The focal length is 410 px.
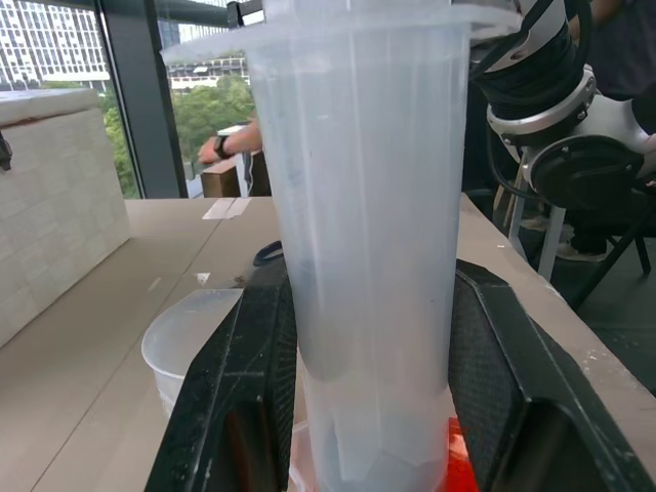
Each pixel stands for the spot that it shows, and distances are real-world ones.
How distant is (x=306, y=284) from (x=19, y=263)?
14.59 inches

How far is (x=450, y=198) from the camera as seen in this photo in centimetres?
7.1

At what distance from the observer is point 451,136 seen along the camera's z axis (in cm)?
6.7

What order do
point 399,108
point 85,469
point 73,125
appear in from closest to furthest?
point 399,108, point 85,469, point 73,125

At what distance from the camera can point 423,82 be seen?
0.203 ft

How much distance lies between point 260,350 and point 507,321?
0.133 ft

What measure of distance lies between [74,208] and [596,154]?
45.7 cm

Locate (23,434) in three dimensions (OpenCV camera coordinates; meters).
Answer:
(-0.187, 0.114, 0.248)

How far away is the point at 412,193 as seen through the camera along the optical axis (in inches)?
2.64

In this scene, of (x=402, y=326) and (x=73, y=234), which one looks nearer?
(x=402, y=326)

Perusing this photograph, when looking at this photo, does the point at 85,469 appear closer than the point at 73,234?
Yes

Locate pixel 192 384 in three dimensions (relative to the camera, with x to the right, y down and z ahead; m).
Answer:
(-0.021, 0.021, 0.062)

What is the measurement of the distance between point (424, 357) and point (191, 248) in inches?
16.92

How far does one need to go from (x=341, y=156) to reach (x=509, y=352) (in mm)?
40

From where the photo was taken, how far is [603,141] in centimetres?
26.8

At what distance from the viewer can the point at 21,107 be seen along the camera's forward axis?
338 mm

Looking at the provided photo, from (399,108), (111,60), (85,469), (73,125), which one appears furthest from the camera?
(111,60)

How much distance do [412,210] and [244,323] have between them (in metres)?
0.03

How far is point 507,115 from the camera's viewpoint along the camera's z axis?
28.0cm

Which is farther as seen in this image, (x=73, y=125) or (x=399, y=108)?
(x=73, y=125)

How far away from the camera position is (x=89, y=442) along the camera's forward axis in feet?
0.79

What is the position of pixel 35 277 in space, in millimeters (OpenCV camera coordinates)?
(-260, 25, 359)

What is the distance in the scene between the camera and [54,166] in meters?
0.38
